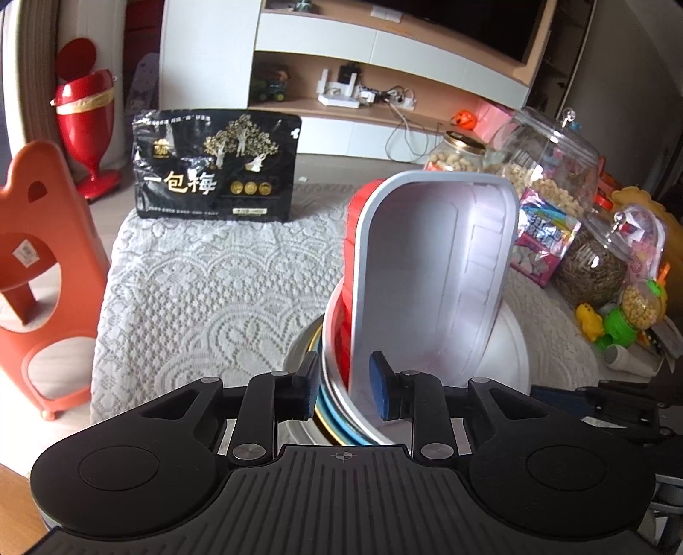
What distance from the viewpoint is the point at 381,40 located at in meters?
1.276

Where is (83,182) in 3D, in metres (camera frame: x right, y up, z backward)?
(-1.173, 0.450, -1.033)

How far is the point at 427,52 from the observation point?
136.3 cm

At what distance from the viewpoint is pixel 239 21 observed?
103.7 cm

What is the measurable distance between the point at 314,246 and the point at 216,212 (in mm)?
150

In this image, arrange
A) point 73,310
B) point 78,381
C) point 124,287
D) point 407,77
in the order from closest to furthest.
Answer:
1. point 124,287
2. point 73,310
3. point 78,381
4. point 407,77

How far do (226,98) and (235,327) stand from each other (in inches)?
56.49

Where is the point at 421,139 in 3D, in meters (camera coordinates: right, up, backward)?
(0.482, 0.863, -1.761)

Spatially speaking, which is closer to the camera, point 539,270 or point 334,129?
point 539,270

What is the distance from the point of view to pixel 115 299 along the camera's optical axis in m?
0.305

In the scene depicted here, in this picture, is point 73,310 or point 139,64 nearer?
point 73,310

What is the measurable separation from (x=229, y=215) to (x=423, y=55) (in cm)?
159.0

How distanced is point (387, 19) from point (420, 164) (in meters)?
0.939

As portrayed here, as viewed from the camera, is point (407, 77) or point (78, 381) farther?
point (407, 77)

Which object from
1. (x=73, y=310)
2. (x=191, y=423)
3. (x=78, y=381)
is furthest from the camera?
(x=78, y=381)

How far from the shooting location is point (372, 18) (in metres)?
1.302

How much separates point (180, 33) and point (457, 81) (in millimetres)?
1517

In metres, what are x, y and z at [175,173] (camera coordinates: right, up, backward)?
(-0.229, 0.148, -0.378)

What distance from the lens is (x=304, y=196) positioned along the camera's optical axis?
53.4cm

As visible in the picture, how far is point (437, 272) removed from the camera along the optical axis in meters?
0.205

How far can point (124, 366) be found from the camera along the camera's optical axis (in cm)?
24.9

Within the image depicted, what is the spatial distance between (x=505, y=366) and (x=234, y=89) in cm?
160.1

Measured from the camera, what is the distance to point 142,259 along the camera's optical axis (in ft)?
1.155
